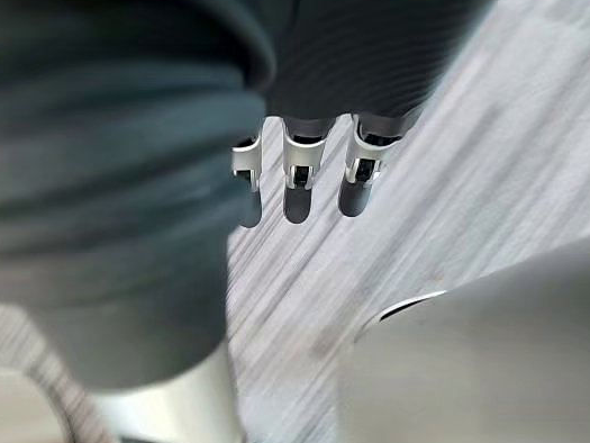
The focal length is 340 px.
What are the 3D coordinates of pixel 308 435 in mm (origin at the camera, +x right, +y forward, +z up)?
(24, 563, -370)

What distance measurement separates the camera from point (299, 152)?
0.156 m

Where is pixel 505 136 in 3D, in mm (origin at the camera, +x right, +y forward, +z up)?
(336, 582, 135)

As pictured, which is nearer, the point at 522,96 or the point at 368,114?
the point at 368,114

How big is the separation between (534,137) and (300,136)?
0.570 meters

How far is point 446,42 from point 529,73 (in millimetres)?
649

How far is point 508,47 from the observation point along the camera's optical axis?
61.4 centimetres

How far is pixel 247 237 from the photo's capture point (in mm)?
693

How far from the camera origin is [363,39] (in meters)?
0.073

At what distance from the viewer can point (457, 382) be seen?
0.184 meters

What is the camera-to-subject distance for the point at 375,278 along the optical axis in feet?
1.939

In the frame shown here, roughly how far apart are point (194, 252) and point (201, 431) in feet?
0.125

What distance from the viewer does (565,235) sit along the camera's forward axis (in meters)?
0.524

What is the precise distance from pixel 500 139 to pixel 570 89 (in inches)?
4.77

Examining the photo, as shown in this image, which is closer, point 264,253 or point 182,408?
point 182,408

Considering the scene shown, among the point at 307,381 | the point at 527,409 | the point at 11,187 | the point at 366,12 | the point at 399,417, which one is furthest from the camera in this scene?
the point at 307,381

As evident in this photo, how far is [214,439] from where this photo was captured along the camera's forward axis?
0.068 metres

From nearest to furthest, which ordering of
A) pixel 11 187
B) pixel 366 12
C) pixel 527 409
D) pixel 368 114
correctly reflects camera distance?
pixel 11 187
pixel 366 12
pixel 368 114
pixel 527 409

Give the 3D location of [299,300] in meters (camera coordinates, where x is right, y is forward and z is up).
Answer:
(0.008, 0.626, -0.148)

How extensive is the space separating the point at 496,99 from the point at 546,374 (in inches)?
22.39

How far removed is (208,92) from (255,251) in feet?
2.081

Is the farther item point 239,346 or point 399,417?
point 239,346

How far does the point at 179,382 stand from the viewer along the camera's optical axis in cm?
6.1
